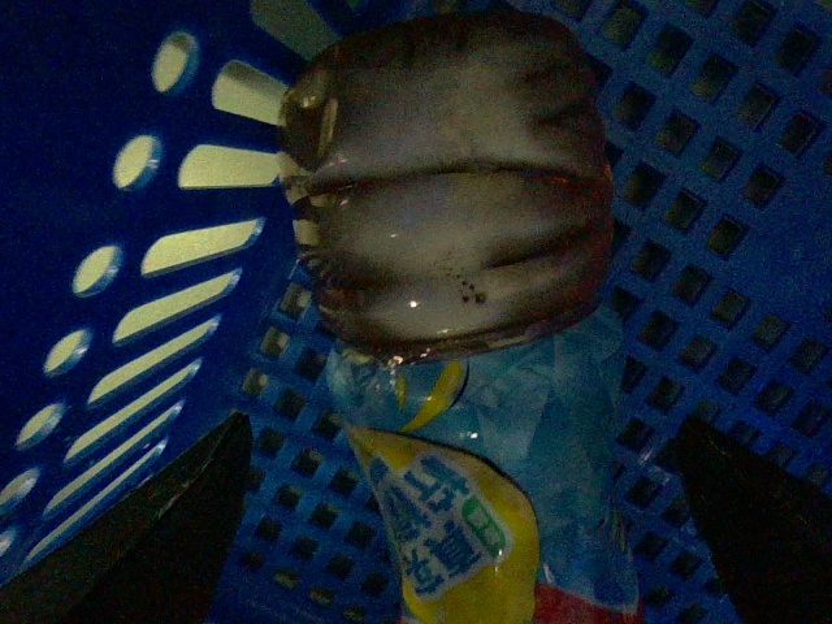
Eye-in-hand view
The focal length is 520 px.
Query: How far to go forward till I'm level with the blue crate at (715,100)?
Result: approx. 0.065 m
Query: I'm aiming for the blue crate: left or right from here?
Result: right
Query: The blue crate relative to the end effector axis, up/down, as seen from the wrist camera?
Result: up by 0.052 m
